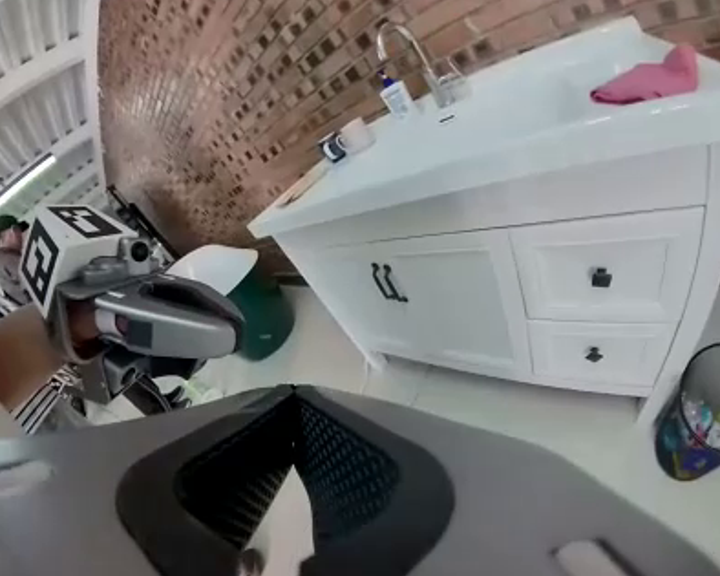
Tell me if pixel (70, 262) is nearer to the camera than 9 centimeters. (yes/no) no
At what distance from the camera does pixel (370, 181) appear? ~48.1 centimeters
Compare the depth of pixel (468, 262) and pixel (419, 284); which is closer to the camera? pixel (468, 262)
